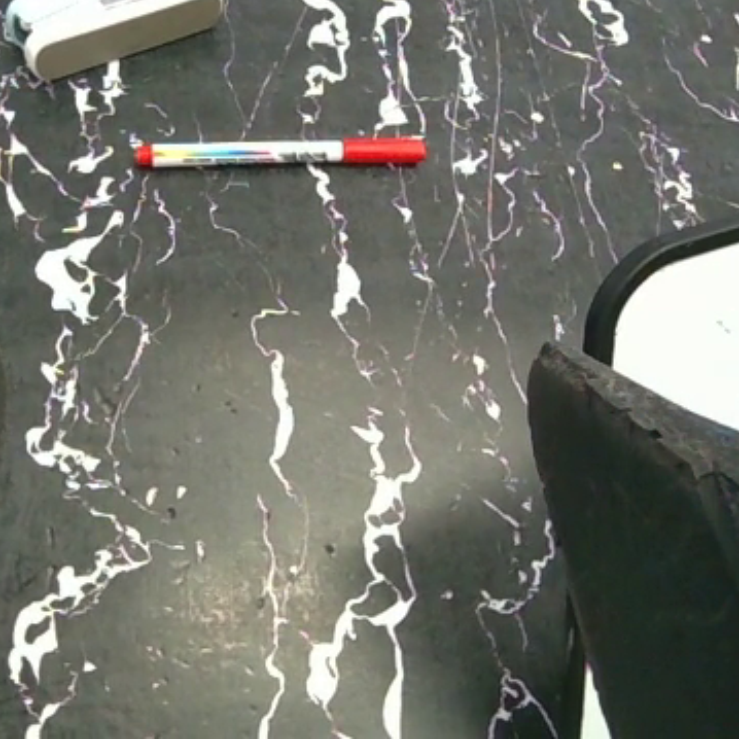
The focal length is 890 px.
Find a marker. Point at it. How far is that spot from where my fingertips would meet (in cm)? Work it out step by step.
Where the fingertips would meet: pixel (264, 359), depth ≈ 14.9 cm
Marker: pixel (276, 153), depth ≈ 43.3 cm
Ahead = object depth - fingertip depth = 43.3 - 14.9 = 28.4 cm
Right of the fingertips ≈ 0.2 cm
Down from the fingertips ≈ -6.6 cm
Distance = √(ahead² + right² + down²) = √(28.4² + 0.2² + (-6.6)²) = 29.2 cm
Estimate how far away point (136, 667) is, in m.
0.319
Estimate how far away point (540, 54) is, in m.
0.501
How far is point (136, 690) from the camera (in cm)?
31.6
